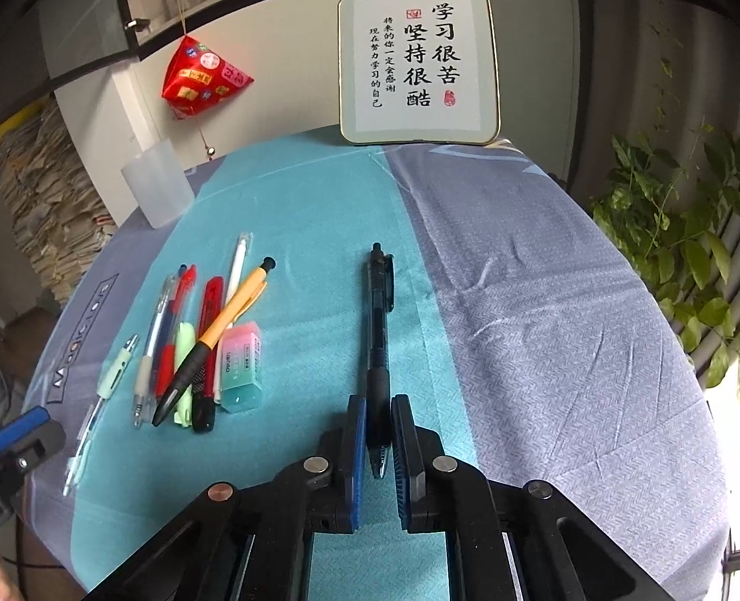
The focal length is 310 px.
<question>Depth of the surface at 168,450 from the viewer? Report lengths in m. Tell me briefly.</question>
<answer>Relative to the camera, the surface at 168,450 sits at a depth of 0.126 meters.</answer>
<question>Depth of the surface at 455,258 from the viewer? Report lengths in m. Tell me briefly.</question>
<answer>Relative to the camera, the surface at 455,258 sits at a depth of 0.188 meters.</answer>
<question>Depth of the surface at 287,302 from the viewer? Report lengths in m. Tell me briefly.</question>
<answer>Relative to the camera, the surface at 287,302 sits at a depth of 0.185 meters.</answer>
